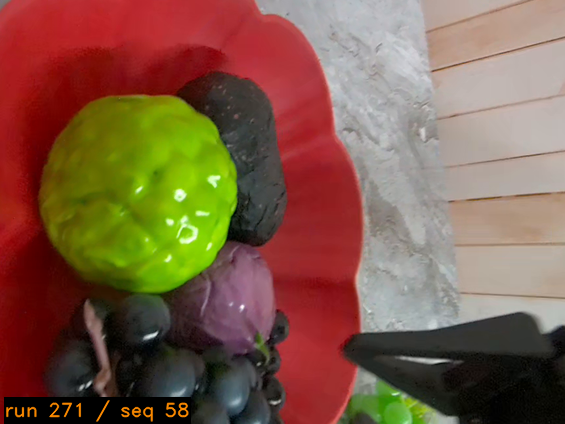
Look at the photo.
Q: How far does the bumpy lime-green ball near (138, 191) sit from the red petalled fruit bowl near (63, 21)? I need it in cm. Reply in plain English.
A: Straight-line distance, the red petalled fruit bowl near (63, 21) to the bumpy lime-green ball near (138, 191): 6.0 centimeters.
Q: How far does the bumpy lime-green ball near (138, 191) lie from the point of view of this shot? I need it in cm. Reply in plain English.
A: The bumpy lime-green ball near (138, 191) sits 13.5 centimeters from the camera.
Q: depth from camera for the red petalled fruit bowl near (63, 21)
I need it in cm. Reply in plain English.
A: The red petalled fruit bowl near (63, 21) sits 13.4 centimeters from the camera.
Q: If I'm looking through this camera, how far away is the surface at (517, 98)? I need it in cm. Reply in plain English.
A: The distance between the lens and the surface at (517, 98) is 66.5 centimeters.
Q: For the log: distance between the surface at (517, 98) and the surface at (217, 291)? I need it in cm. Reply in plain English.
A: The distance from the surface at (517, 98) to the surface at (217, 291) is 61.3 centimeters.
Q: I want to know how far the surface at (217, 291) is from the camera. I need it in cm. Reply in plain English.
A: Along the camera's viewing axis, the surface at (217, 291) is 18.8 centimeters out.
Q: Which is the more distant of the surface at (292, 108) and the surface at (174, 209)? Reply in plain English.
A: In this photo, of the surface at (292, 108) and the surface at (174, 209), the more distant one is the surface at (292, 108).
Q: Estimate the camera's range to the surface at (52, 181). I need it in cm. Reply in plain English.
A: Along the camera's viewing axis, the surface at (52, 181) is 14.2 centimeters out.
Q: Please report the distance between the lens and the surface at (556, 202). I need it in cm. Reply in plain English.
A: The range from the camera to the surface at (556, 202) is 67.5 centimeters.
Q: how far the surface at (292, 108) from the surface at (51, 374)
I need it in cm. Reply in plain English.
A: The estimated distance from the surface at (51, 374) to the surface at (292, 108) is 19.4 centimeters.
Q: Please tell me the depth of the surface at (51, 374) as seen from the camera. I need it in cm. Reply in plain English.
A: Looking through the camera, the surface at (51, 374) is about 12.5 centimeters away.
